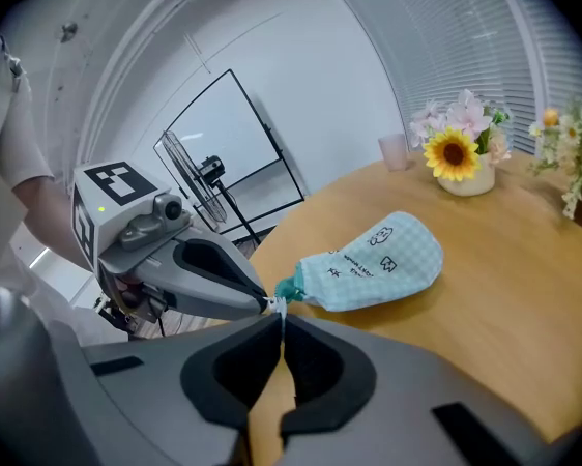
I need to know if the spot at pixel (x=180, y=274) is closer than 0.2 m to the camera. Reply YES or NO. YES
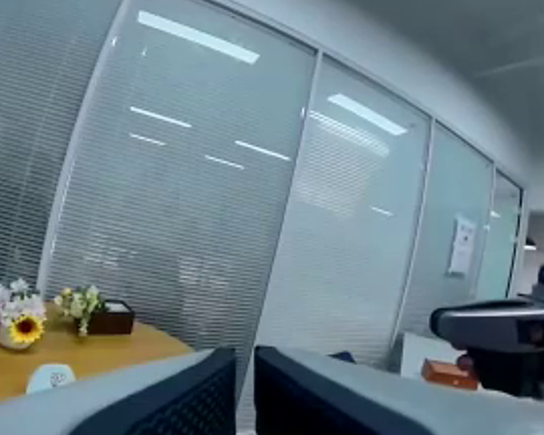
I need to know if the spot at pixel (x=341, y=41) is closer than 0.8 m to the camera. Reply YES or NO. NO
